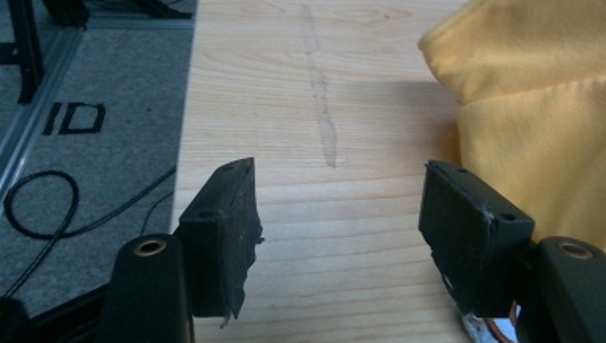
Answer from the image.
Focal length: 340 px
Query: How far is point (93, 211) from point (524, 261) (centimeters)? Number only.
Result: 93.5
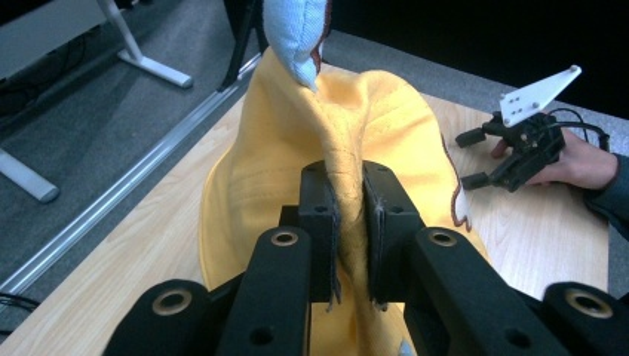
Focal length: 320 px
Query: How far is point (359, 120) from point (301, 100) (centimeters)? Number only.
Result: 2.3
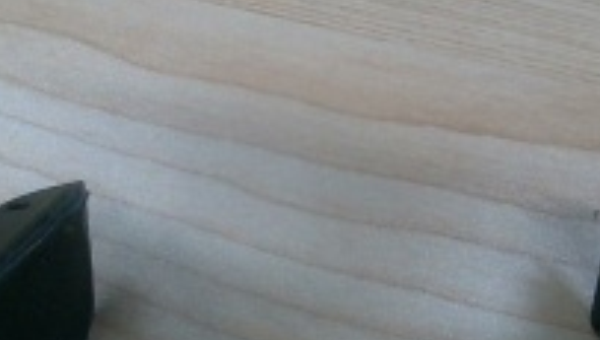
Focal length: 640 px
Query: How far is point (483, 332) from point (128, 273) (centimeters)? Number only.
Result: 5.8
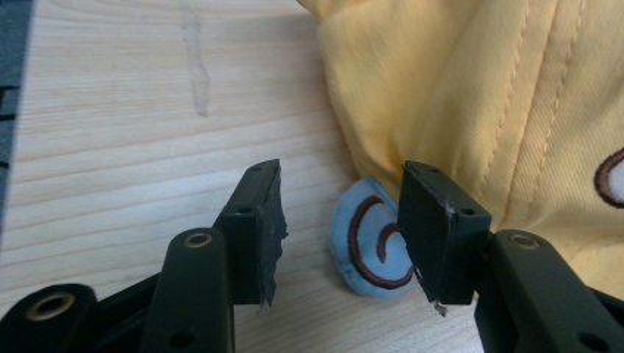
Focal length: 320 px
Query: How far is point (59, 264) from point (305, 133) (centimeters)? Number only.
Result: 11.3
